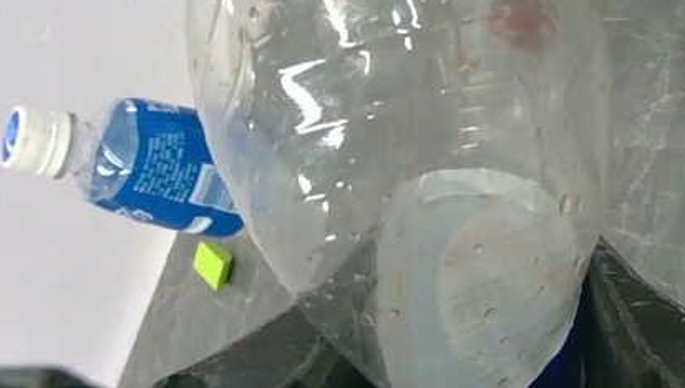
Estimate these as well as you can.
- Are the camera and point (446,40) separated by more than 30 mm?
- Yes
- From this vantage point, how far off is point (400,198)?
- 78 mm
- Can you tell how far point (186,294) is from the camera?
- 708 mm
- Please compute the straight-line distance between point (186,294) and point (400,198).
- 653 mm
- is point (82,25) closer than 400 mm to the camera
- No
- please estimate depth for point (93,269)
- 774 mm
